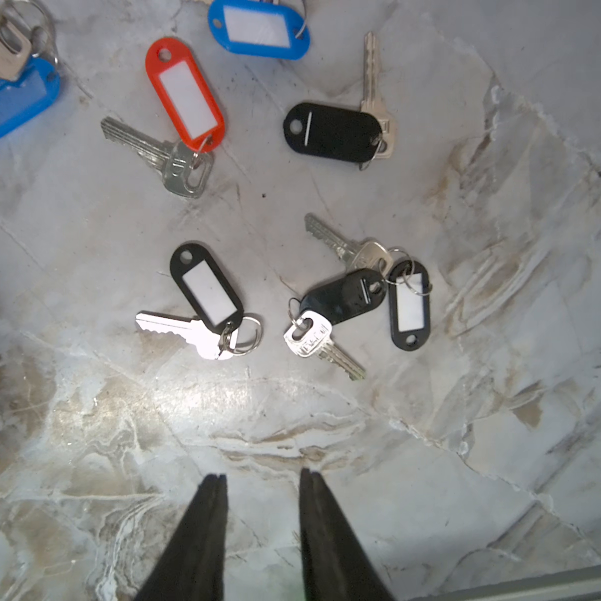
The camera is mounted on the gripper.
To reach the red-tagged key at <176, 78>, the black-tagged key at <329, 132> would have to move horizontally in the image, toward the left.
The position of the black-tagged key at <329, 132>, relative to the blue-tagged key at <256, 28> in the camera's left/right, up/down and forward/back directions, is 3.5cm to the right, 3.4cm down and 1.8cm forward.
